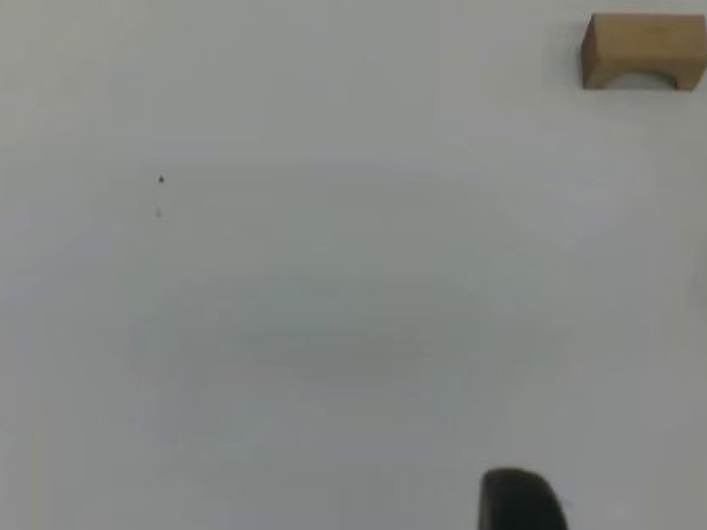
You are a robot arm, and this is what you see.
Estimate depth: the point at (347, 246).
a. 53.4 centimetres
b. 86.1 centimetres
a. 53.4 centimetres

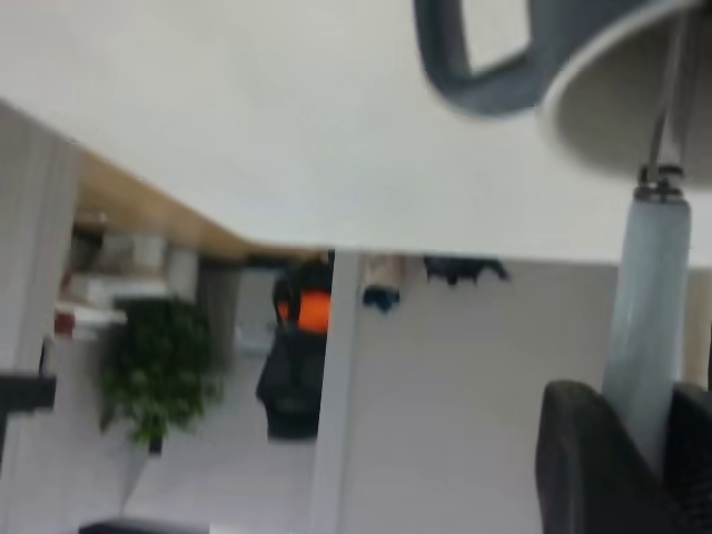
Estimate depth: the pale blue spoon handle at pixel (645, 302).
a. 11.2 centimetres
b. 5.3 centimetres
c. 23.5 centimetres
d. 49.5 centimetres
a. 11.2 centimetres

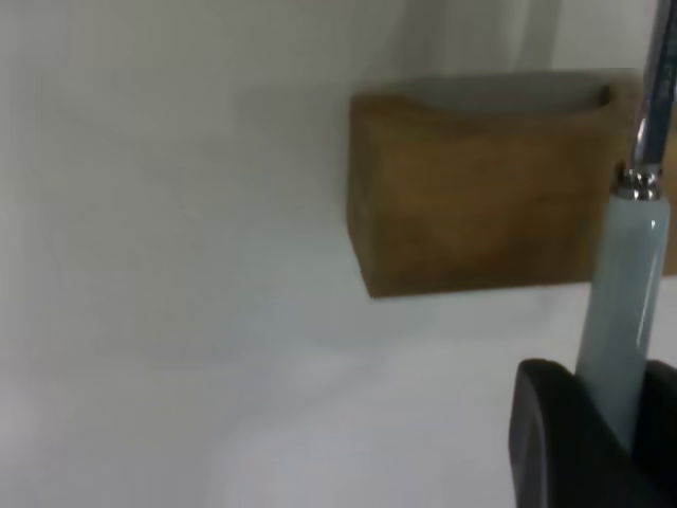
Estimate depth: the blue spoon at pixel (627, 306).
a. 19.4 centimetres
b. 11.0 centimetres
b. 11.0 centimetres

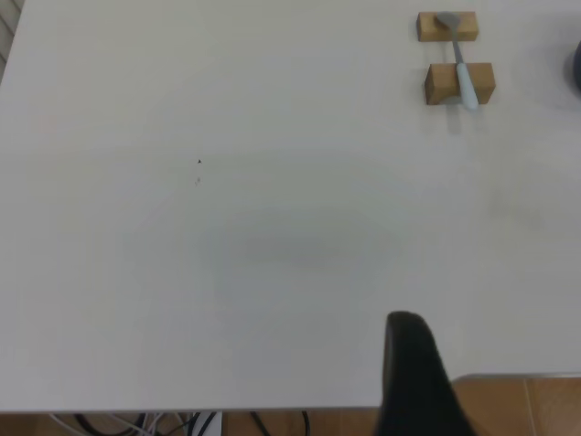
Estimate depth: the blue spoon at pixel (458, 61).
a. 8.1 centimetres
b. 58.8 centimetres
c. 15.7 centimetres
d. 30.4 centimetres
b. 58.8 centimetres

